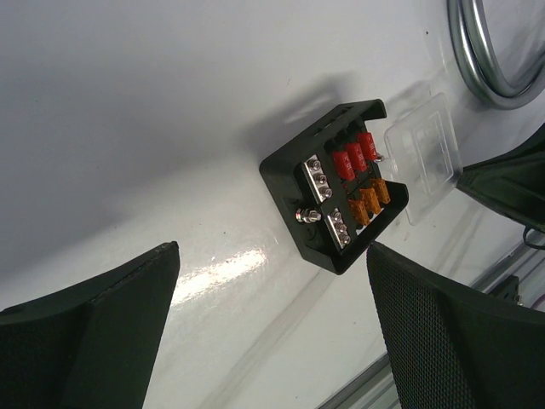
Measured left/right from the fingertips, the hose sits 210 millimeters right.
Measured left/right from the fingertips, the fuse box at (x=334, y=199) sits 45 millimeters right.
Measured left/right from the fingertips, the small red blade fuse at (x=366, y=138) sits 66 millimeters right.
